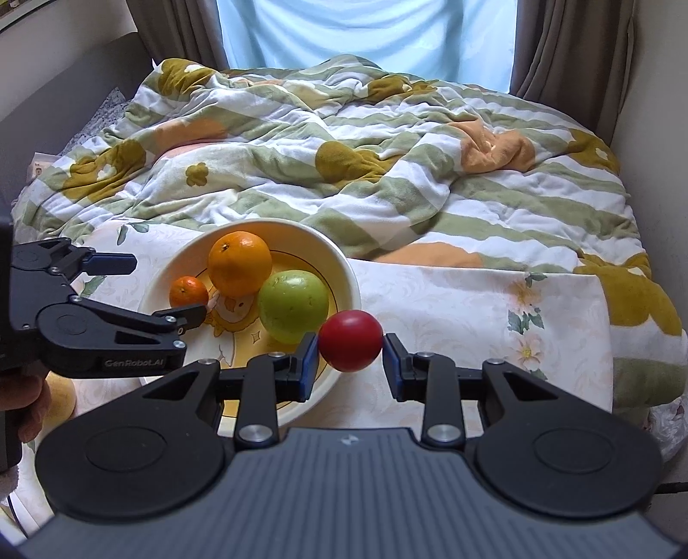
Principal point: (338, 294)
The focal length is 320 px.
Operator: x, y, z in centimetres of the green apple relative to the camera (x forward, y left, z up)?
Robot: (21.4, 3.8, -2.4)
